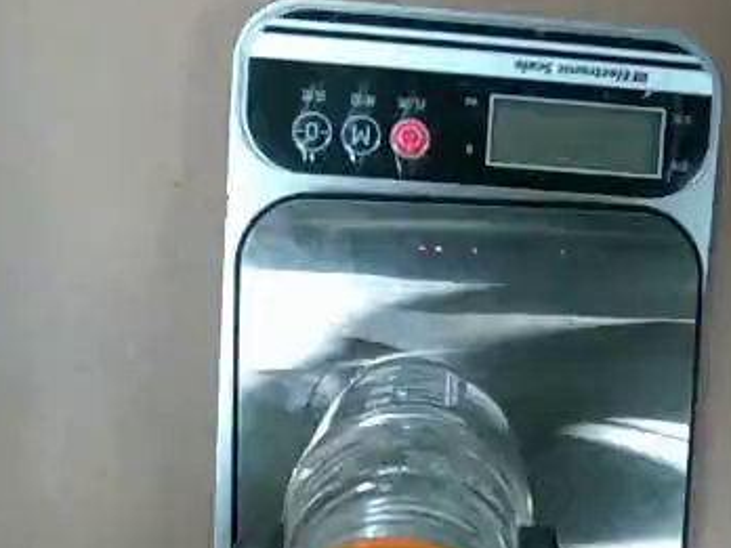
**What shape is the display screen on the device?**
Rectangular

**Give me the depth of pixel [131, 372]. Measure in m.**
0.267

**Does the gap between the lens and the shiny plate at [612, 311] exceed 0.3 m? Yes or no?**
no

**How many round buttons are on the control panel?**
There are three round buttons.

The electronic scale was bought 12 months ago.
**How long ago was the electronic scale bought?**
12 months ago

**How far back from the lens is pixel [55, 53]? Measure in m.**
0.263

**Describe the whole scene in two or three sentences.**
An electronic scale with a shiny metal weighing surface sits on a plain brownish-grey surface, appearing upside down to the camera. A clear, ridged container with something orange at its near end is at the bottom of the view. The scale has a dark control panel with round buttons and a display.

